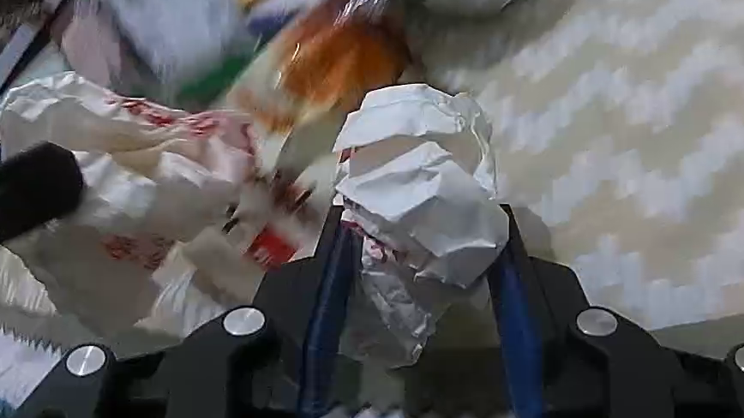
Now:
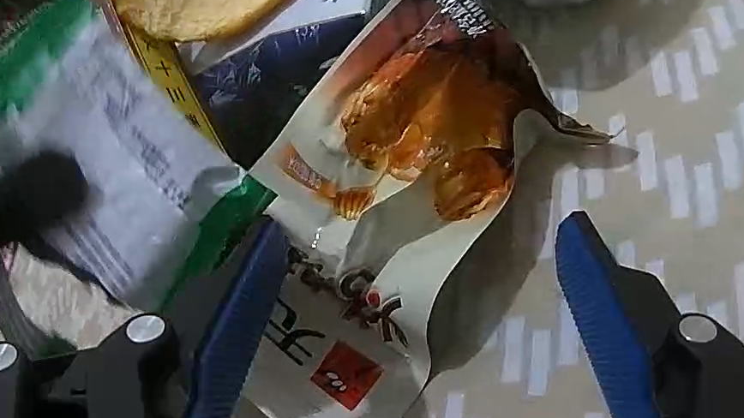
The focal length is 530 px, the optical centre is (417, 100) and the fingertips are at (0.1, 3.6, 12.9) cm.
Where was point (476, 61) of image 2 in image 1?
[377, 31]
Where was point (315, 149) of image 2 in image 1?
[262, 89]
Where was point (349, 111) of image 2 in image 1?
[286, 64]
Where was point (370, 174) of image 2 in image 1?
[298, 107]
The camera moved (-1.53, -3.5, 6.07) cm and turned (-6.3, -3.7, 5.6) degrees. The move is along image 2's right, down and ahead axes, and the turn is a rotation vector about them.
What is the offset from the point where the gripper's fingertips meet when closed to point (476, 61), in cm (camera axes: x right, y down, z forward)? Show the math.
Match in image 1: (377, 31)
Lens distortion: small
Corrected for the turn = (377, 31) rotated by (6.3, 3.7, -5.6) degrees = (401, -26)
Disparity in y = -26 − 61 = -87 px
Pixels from centre = -26 − 100 = -126 px
Depth = (focal length × move down − pixels from centre × move ahead) / disparity = (530 × (-3.5) − (-126) × 6.07) / (-87) = (-1855 − (-764.82)) / (-87) = -1090.18 / (-87) = 12.5 cm
Right of the camera = (x − centre x) × depth / focal length = (476 − 417) × 12.5 / 530 = 1.4 cm
Down from the camera = (y − centre y) × depth / focal length = (61 − 100) × 12.5 / 530 = -0.9 cm
Offset = (right, down, depth) − fingertips = (1.4, -0.9, 12.5) − (0.1, 3.6, 12.9) = (1.3, -4.5, -0.4) cm
Would closing now pinch that exact spot? no
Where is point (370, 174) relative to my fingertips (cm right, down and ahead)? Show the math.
Match in image 1: (298, 107)
Lens distortion: small
Corrected for the turn = (298, 107) rotated by (6.3, 3.7, -5.6) degrees = (332, 59)
Disparity in y = 59 − 174 = -115 px
Pixels from centre = 59 − 100 = -41 px
Depth = (focal length × move down − pixels from centre × move ahead) / disparity = (530 × (-3.5) − (-41) × 6.07) / (-115) = (-1855 − (-248.87)) / (-115) = -1606.13 / (-115) = 14.0 cm
Right of the camera = (x − centre x) × depth / focal length = (370 − 417) × 14.0 / 530 = -1.2 cm
Down from the camera = (y − centre y) × depth / focal length = (174 − 100) × 14.0 / 530 = 2.0 cm
Offset = (right, down, depth) − fingertips = (-1.2, 2.0, 14.0) − (0.1, 3.6, 12.9) = (-1.3, -1.6, 1.1) cm
Would closing now pinch that exact spot? maybe
